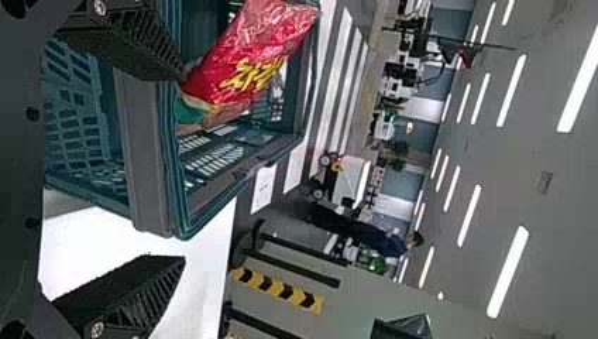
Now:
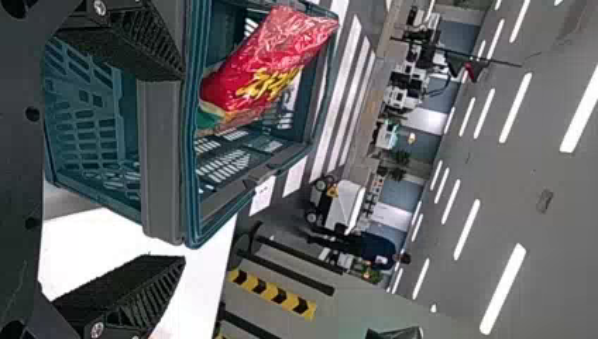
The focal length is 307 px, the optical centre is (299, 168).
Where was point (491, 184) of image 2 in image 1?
[491, 168]
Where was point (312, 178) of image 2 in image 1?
[312, 172]
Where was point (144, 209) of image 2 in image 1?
[132, 204]
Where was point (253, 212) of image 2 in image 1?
[254, 210]
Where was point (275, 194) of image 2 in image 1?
[276, 191]
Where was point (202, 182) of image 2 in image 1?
[191, 176]
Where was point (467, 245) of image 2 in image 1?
[470, 231]
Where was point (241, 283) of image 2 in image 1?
[247, 281]
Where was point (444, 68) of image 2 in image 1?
[438, 55]
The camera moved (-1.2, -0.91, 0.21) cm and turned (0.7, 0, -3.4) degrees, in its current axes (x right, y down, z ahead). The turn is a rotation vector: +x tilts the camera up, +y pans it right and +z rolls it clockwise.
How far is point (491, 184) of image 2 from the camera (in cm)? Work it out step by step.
Same point in image 1: (491, 168)
Lens distortion: small
Corrected for the turn = (491, 168) rotated by (-0.7, 0, 3.4) degrees = (491, 183)
Shift in y = 183 - 184 = -1 px, too small to triangulate
Depth ≈ 539.1 cm
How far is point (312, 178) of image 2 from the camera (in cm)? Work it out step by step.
Same point in image 1: (312, 172)
Lens distortion: small
Corrected for the turn = (312, 172) rotated by (-0.7, 0, 3.4) degrees = (312, 177)
Shift in y = 177 - 178 = -1 px, too small to triangulate
Depth ≈ 436.3 cm
